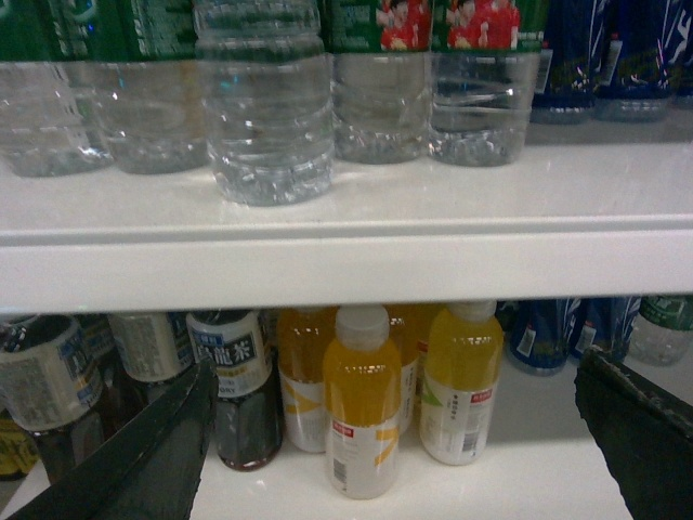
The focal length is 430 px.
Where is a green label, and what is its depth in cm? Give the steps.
Pixel: (494, 26)
Endpoints: (433, 26), (544, 26)
Size in the image = 544 − 433 = 111 px
True size ≈ 5.8 cm
Distance = focal length × true size ÷ size in the image = 430 × 5.8 ÷ 111 = 22.5 cm
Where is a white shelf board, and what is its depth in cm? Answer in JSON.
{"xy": [539, 468], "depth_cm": 41.3}
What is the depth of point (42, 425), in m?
0.327
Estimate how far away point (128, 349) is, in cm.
36.1
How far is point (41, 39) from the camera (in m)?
0.222
